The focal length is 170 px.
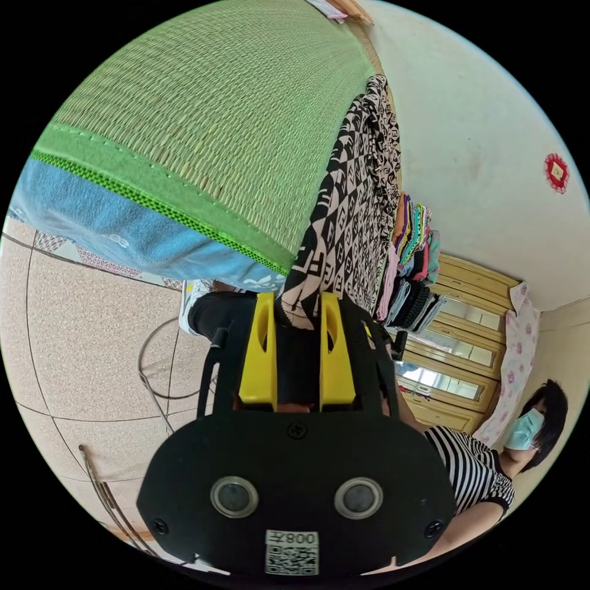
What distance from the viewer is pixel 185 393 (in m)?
0.666

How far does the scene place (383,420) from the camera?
0.048 meters

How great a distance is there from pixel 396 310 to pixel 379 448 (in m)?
1.295

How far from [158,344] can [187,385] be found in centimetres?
28.2

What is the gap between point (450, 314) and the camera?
119.6cm

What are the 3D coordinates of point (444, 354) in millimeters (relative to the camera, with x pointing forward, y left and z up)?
(1184, -1318, -478)

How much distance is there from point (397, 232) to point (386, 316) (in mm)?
606

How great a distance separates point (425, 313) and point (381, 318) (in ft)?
1.828

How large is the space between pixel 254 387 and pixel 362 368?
49mm

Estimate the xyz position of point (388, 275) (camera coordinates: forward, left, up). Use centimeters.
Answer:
(84.0, -48.2, 13.7)

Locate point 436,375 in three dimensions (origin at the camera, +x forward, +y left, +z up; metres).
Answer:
(1.193, -1.261, -0.668)

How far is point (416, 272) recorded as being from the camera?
1.121 meters

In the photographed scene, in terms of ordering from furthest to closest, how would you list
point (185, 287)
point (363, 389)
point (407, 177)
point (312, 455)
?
point (407, 177), point (185, 287), point (363, 389), point (312, 455)

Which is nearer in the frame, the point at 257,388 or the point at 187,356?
the point at 257,388

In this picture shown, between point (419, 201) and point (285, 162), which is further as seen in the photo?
point (419, 201)

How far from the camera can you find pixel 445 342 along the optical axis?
119.6cm

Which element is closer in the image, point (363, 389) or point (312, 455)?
point (312, 455)

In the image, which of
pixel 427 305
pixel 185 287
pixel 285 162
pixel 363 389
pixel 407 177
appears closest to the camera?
pixel 363 389

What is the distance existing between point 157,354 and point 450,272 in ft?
6.960

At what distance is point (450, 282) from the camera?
3.954 ft

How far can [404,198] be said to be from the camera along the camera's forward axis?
83.4cm

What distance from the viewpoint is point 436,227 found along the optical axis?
1.042m

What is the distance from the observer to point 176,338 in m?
0.567
